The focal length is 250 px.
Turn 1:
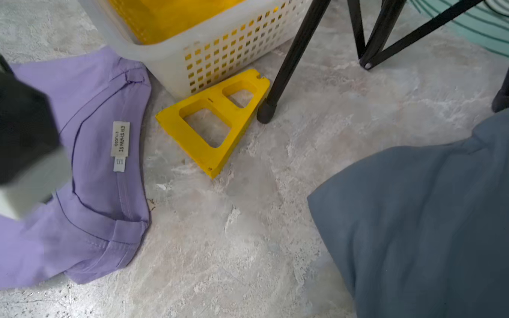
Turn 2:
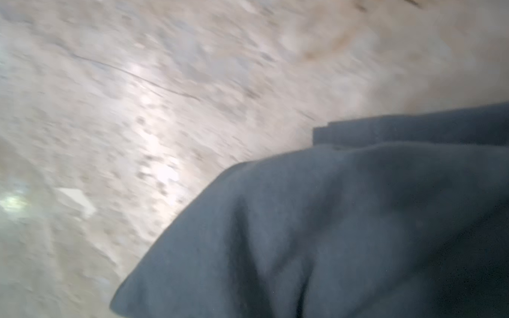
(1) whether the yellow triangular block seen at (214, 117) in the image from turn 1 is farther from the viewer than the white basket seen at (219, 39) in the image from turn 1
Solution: yes
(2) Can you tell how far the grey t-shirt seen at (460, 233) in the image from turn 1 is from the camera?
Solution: 246 millimetres
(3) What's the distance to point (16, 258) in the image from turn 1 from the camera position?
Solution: 219 millimetres
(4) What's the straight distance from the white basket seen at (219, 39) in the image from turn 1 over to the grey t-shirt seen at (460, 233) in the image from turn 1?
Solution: 280 millimetres
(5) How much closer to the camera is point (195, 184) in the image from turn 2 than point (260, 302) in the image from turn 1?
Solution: 110 millimetres
